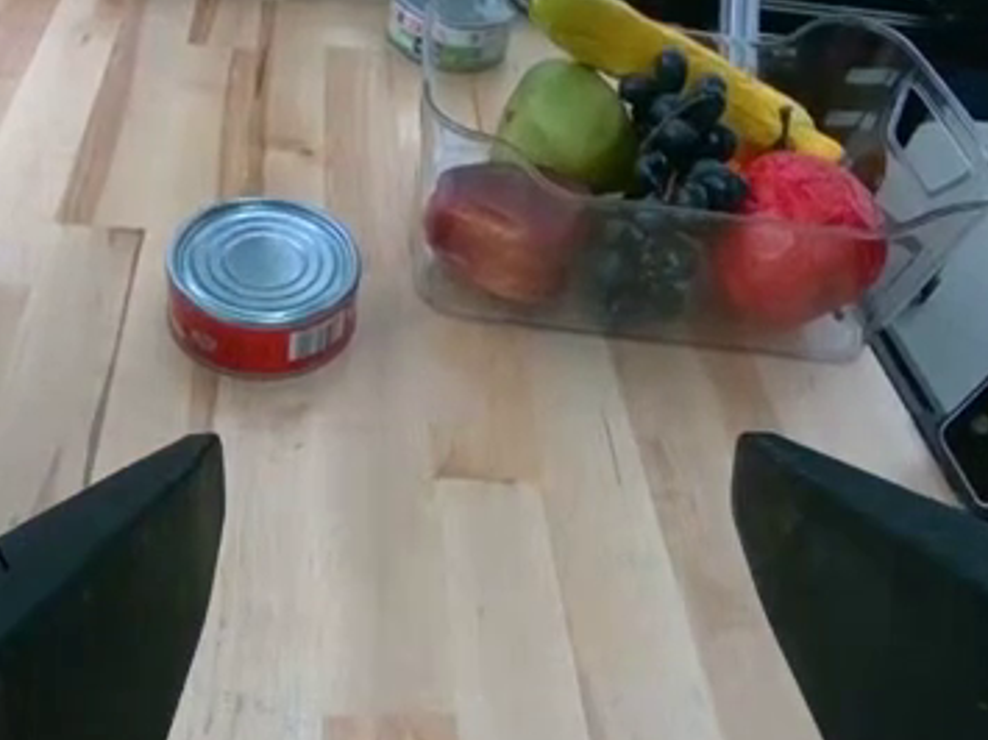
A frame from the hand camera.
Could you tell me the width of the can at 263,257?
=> About 0.078 m, judging by the image.
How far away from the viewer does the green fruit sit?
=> 0.446 m.
